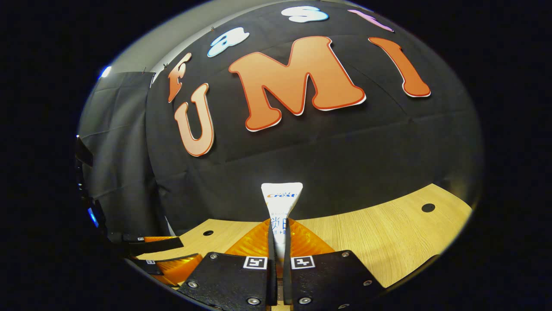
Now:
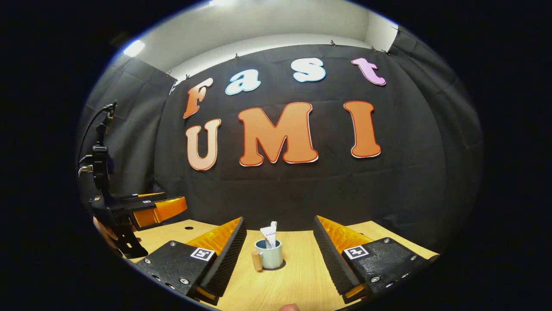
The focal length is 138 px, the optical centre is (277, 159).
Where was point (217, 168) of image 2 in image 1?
[219, 145]
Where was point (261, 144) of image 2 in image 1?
[273, 92]
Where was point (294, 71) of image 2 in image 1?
[288, 16]
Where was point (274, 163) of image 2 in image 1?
[300, 115]
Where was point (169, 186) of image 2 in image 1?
[175, 185]
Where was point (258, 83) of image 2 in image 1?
[247, 34]
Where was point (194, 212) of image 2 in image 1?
[213, 211]
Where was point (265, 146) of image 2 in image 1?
[278, 94]
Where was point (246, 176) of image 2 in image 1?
[261, 146]
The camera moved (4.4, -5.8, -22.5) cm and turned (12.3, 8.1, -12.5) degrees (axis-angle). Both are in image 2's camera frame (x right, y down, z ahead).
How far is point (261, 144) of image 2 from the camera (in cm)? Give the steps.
Same point in image 1: (273, 92)
Lens distortion: too large to triangulate
Depth by eye ≈ 60.4 cm
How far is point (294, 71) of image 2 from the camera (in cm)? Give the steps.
Same point in image 1: (288, 16)
Lens distortion: too large to triangulate
Depth by eye ≈ 60.2 cm
